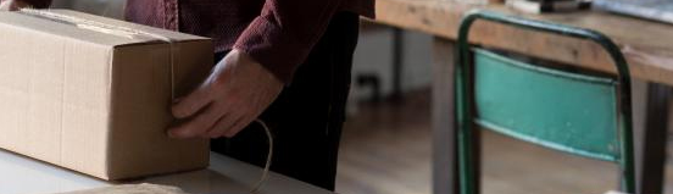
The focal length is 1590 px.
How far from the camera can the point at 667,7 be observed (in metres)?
2.87

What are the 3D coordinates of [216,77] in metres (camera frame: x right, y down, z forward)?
(-0.12, -0.02, 1.62)

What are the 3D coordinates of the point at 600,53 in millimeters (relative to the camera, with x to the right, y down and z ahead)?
(436, -72, 2642)

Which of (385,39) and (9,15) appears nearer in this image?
(9,15)

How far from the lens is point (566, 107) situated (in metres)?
2.45

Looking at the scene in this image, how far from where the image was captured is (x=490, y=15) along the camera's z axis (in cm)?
248

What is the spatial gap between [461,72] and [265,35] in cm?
96

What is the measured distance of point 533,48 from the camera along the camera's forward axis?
281cm

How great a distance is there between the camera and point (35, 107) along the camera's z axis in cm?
171

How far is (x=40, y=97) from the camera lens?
5.56 feet

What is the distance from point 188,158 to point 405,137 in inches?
126

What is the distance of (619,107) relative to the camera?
239 cm

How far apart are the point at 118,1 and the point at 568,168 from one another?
1373mm

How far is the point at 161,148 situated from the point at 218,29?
0.29 meters

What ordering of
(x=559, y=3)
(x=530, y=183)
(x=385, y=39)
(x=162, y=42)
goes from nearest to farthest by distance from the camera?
(x=162, y=42)
(x=559, y=3)
(x=530, y=183)
(x=385, y=39)

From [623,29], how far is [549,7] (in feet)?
0.73

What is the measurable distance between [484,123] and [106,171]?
3.63 ft

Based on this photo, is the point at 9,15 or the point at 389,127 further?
the point at 389,127

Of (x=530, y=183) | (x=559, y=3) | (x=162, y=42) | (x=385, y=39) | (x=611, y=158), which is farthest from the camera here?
(x=385, y=39)

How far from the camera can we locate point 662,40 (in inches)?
104

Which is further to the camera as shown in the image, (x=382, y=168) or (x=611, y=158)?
(x=382, y=168)

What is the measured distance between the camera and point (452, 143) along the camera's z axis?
10.2 feet

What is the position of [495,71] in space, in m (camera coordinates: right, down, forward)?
(0.25, -0.04, 2.56)
